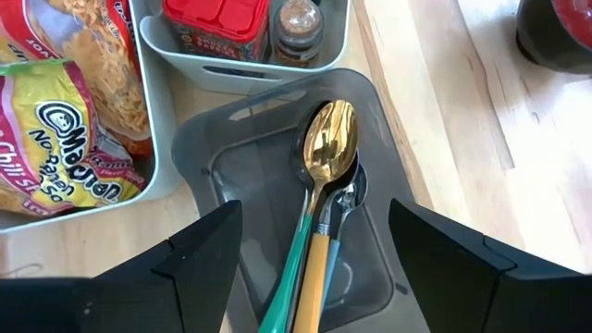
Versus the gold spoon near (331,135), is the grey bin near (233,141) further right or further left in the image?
left

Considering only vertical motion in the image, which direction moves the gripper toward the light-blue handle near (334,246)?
down

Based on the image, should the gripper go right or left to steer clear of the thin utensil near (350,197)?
left

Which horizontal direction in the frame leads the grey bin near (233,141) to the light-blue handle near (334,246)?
right

